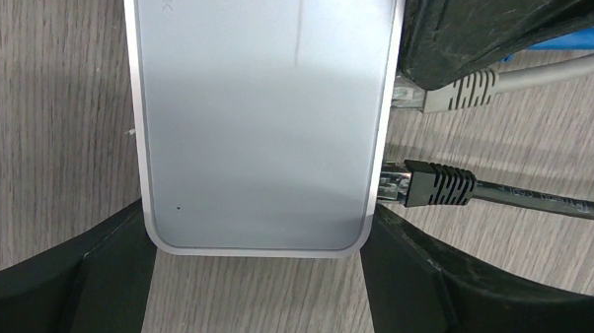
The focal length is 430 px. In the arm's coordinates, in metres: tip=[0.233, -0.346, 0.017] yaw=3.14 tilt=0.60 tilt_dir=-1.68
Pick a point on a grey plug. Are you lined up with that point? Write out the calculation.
Grey plug: pixel (462, 94)
Going straight down, the gripper lands at: (254, 207)
Error right in the image ≈ 0.063 m
Error up in the image ≈ 0.041 m
Image right, in the arm's axes = (cos(yaw), sin(yaw)) = (cos(3.14), sin(3.14)) = (-1.000, 0.002)
Image up, in the arm's axes = (-sin(yaw), cos(yaw)) = (-0.002, -1.000)
Move = error right * image right + error up * image up = 0.063 * (-1.000, 0.002) + 0.041 * (-0.002, -1.000) = (-0.063, -0.041) m
New position = tip + move = (0.233, -0.346) + (-0.063, -0.041) = (0.170, -0.387) m
Distance to move = sqrt((-0.063)^2 + (-0.041)^2) = 0.075 m
Lined up (within 0.02 m)? 0.075 >= 0.02, so no
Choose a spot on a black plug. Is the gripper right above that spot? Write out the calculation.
Black plug: pixel (432, 184)
Going straight down, the gripper lands at: (254, 207)
Error right in the image ≈ 0.055 m
Error up in the image ≈ 0.013 m
Image right, in the arm's axes = (cos(yaw), sin(yaw)) = (cos(3.14), sin(3.14)) = (-1.000, 0.002)
Image up, in the arm's axes = (-sin(yaw), cos(yaw)) = (-0.002, -1.000)
Move = error right * image right + error up * image up = 0.055 * (-1.000, 0.002) + 0.013 * (-0.002, -1.000) = (-0.055, -0.013) m
New position = tip + move = (0.233, -0.346) + (-0.055, -0.013) = (0.178, -0.359) m
Distance to move = sqrt((-0.055)^2 + (-0.013)^2) = 0.057 m
Lined up (within 0.02 m)? 0.057 >= 0.02, so no
